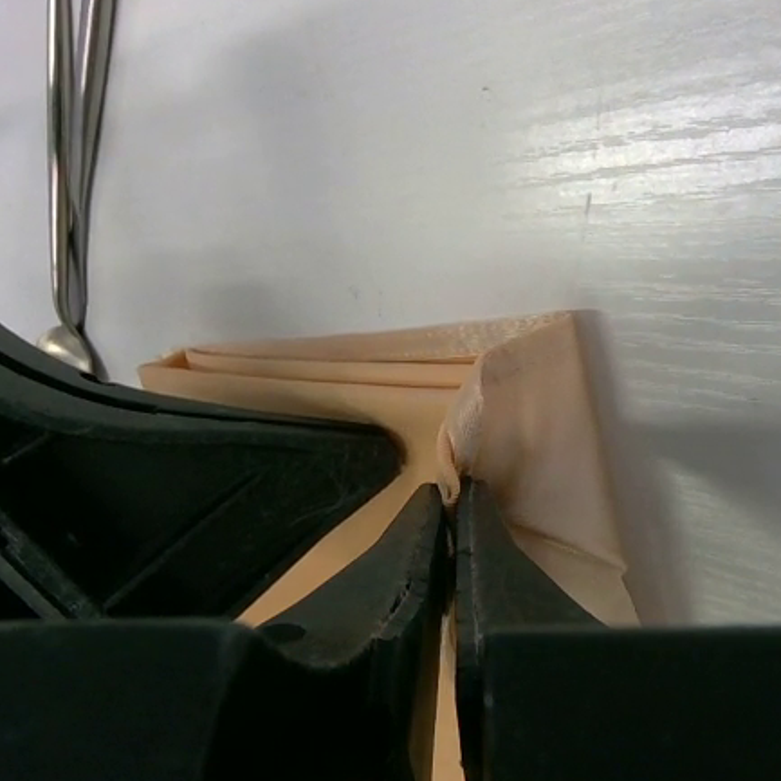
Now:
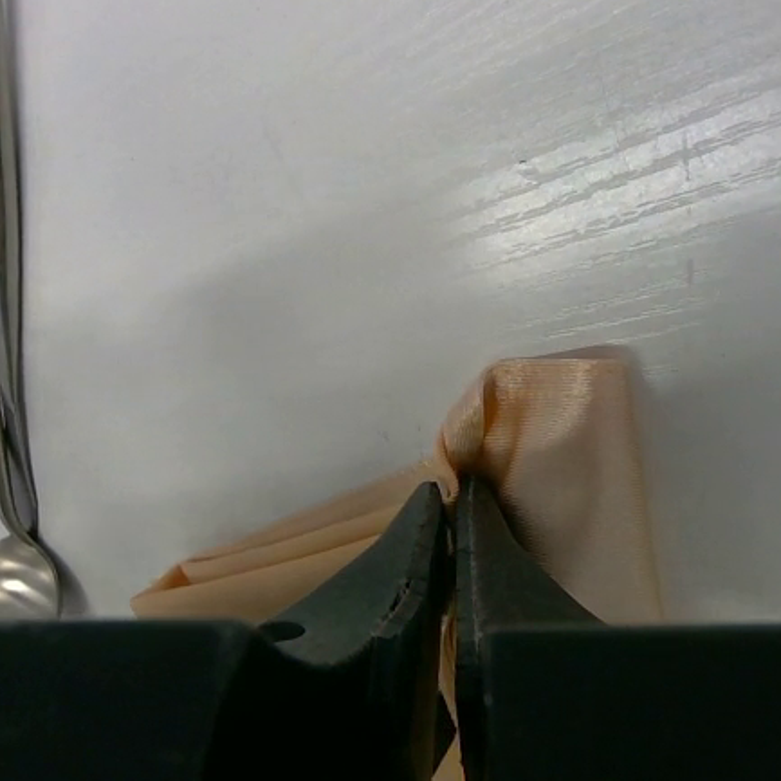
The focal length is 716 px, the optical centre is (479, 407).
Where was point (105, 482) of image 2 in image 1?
[145, 299]
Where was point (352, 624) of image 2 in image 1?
on the gripper
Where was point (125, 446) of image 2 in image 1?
[166, 272]
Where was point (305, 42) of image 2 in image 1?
out of view
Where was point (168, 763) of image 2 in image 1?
on the gripper
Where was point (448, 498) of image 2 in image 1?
on the gripper
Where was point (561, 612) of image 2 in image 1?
on the gripper
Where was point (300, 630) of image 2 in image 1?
on the gripper
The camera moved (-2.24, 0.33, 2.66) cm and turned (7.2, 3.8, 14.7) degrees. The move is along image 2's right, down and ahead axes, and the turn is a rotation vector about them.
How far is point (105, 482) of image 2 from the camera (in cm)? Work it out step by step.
Same point in image 1: (145, 299)
Lens distortion: small
Corrected for the turn = (145, 299) rotated by (-7.2, -3.8, -14.7) degrees = (81, 484)
Disparity in x = 81 − 105 = -24 px
Pixels from centre = 81 − 479 = -398 px
Depth = (focal length × move right − pixels from centre × move ahead) / disparity = (716 × (-2.24) − (-398) × 2.66) / (-24) = (-1603.84 − (-1058.68)) / (-24) = -545.16 / (-24) = 22.7 cm
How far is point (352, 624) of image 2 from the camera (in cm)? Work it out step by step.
Same point in image 1: it moves with the camera, so can't triangulate
Depth ≈ 7.8 cm
